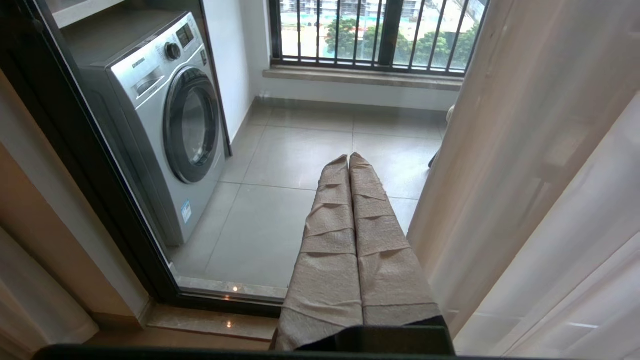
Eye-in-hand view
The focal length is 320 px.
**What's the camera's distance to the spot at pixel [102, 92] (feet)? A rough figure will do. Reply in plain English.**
Approximately 3 feet.

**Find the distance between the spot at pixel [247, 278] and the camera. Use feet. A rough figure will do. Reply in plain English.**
4 feet.

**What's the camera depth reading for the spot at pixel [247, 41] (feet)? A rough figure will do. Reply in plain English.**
The camera is 6 feet from the spot at pixel [247, 41].

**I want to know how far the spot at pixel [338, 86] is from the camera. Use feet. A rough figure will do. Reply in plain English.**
Estimated at 7 feet.

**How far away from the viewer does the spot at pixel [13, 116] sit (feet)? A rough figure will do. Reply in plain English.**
Approximately 2 feet.

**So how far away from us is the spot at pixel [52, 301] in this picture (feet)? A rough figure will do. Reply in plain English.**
About 3 feet.

